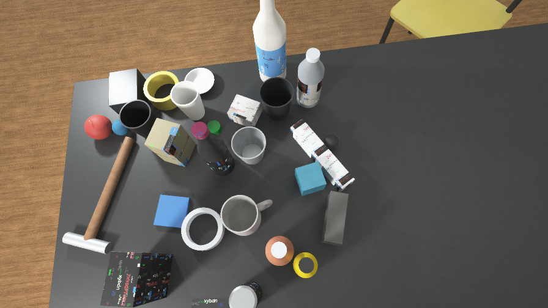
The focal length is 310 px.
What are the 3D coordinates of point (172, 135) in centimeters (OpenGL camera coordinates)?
(-23.1, 4.2, -69.9)

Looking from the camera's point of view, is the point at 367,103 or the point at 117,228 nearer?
the point at 117,228

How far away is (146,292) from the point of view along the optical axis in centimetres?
59.9

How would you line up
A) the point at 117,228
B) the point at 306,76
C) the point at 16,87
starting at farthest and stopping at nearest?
the point at 16,87, the point at 117,228, the point at 306,76

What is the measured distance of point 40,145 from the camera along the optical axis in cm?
187.5

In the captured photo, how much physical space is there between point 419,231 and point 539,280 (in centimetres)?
26.4

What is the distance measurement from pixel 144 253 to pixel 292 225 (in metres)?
0.332

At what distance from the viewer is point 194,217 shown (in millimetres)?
753

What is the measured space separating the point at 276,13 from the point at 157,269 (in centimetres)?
60.0

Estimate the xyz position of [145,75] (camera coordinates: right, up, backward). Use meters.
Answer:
(-0.376, 0.230, -0.901)

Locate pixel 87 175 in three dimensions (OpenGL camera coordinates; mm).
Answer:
(-487, -55, -808)

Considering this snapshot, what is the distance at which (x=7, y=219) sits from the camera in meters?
1.734

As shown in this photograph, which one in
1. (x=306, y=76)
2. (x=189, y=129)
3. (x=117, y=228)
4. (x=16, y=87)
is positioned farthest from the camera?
(x=16, y=87)

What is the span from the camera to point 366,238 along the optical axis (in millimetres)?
726

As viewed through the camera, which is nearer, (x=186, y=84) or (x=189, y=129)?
(x=186, y=84)

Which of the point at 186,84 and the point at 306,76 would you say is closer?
the point at 306,76

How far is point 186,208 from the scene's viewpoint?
2.485 feet

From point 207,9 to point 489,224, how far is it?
2.101 meters

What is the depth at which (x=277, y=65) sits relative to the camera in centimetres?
79.0

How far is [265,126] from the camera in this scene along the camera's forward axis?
0.831 m

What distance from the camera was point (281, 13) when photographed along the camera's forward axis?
2.126m

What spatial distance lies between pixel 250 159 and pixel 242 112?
0.145m

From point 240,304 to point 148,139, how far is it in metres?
0.404
